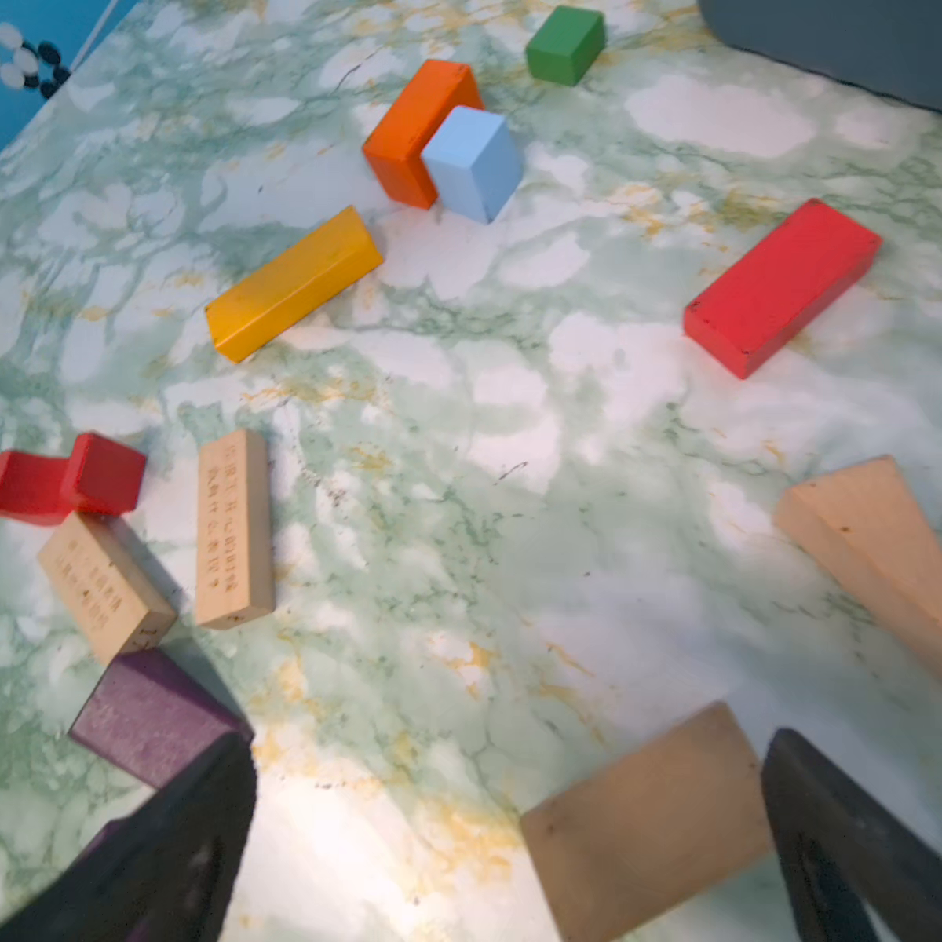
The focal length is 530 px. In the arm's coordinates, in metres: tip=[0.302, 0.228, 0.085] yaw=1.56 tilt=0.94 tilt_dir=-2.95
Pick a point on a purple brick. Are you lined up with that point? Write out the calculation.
Purple brick: at (147, 721)
Going straight down, the gripper lands at: (562, 749)
Error right in the image: about -0.147 m
Error up in the image: about 0.007 m
Image right, in the arm's axes = (cos(yaw), sin(yaw)) = (cos(1.56), sin(1.56)) = (0.011, 1.000)
Image up, in the arm's axes = (-sin(yaw), cos(yaw)) = (-1.000, 0.011)
Move = error right * image right + error up * image up = -0.147 * (0.011, 1.000) + 0.007 * (-1.000, 0.011) = (-0.009, -0.147) m
Goal = tip + move = (0.302, 0.228) + (-0.009, -0.147) = (0.293, 0.081) m
Length of the move = sqrt((-0.009)^2 + (-0.147)^2) = 0.147 m
Lined up (within 0.02 m)? 0.147 >= 0.02, so no
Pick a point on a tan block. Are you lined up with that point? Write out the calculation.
Tan block: at (122, 613)
Going straight down, the gripper lands at: (562, 749)
Error right in the image: about -0.176 m
Error up in the image: about 0.044 m
Image right, in the arm's axes = (cos(yaw), sin(yaw)) = (cos(1.56), sin(1.56)) = (0.011, 1.000)
Image up, in the arm's axes = (-sin(yaw), cos(yaw)) = (-1.000, 0.011)
Move = error right * image right + error up * image up = -0.176 * (0.011, 1.000) + 0.044 * (-1.000, 0.011) = (-0.046, -0.176) m
Goal = tip + move = (0.302, 0.228) + (-0.046, -0.176) = (0.256, 0.052) m
Length of the move = sqrt((-0.046)^2 + (-0.176)^2) = 0.182 m
Lined up (within 0.02 m)? 0.182 >= 0.02, so no
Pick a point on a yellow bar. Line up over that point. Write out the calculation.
Yellow bar: at (331, 260)
Going straight down, the gripper lands at: (562, 749)
Error right in the image: about -0.098 m
Error up in the image: about 0.195 m
Image right, in the arm's axes = (cos(yaw), sin(yaw)) = (cos(1.56), sin(1.56)) = (0.011, 1.000)
Image up, in the arm's axes = (-sin(yaw), cos(yaw)) = (-1.000, 0.011)
Move = error right * image right + error up * image up = -0.098 * (0.011, 1.000) + 0.195 * (-1.000, 0.011) = (-0.196, -0.096) m
Goal = tip + move = (0.302, 0.228) + (-0.196, -0.096) = (0.106, 0.132) m
Length of the move = sqrt((-0.196)^2 + (-0.096)^2) = 0.218 m
Already lined up (within 0.02 m)? 0.218 >= 0.02, so no
